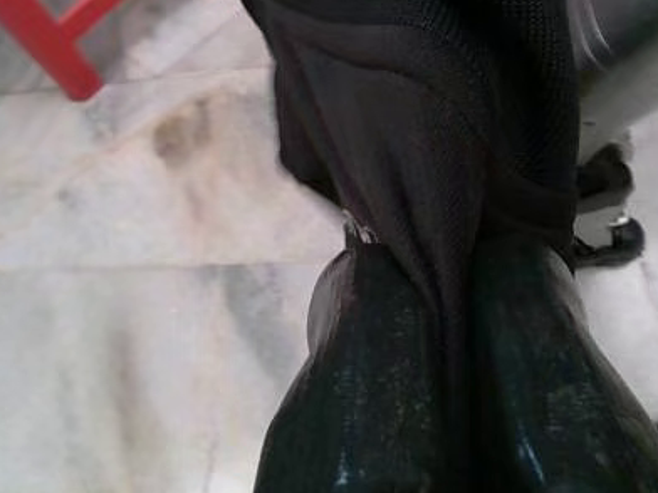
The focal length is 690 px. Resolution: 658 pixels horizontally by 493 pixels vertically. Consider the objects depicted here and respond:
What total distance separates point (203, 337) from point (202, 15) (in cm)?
53.7

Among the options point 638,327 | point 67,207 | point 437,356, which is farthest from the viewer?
point 67,207

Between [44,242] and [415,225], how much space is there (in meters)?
1.049

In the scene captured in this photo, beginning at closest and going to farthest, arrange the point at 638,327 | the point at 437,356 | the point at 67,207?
the point at 437,356 < the point at 638,327 < the point at 67,207

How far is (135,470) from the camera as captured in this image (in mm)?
888

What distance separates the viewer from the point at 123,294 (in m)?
0.977

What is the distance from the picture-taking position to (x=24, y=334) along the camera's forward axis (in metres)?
0.991

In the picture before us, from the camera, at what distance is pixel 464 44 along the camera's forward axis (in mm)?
83

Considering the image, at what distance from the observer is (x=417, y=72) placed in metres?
0.082

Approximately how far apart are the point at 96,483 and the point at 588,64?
0.811 meters

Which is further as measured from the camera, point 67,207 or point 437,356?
point 67,207

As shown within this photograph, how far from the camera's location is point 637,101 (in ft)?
1.120

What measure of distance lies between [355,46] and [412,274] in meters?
0.036

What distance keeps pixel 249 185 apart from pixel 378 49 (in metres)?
0.918

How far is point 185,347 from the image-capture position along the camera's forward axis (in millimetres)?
929

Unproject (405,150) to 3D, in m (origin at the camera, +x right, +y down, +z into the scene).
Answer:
(0.009, -0.011, 0.080)

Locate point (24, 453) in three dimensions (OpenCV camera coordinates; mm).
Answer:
(-401, 274, 933)

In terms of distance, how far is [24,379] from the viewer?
3.177ft

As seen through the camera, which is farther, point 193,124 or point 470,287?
point 193,124

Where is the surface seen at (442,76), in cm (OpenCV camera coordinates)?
(1.4, -2.1, 8.1)

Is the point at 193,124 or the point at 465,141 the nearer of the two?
the point at 465,141

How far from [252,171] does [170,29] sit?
1.025 ft

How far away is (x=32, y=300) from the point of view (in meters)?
1.006
